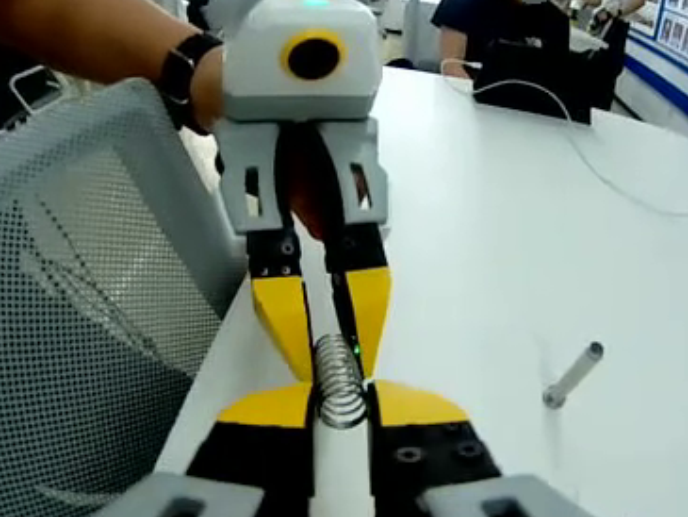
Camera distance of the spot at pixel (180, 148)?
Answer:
9.8 inches
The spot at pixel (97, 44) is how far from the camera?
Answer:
8.7 inches
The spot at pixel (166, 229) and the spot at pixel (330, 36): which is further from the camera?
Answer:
The spot at pixel (166, 229)
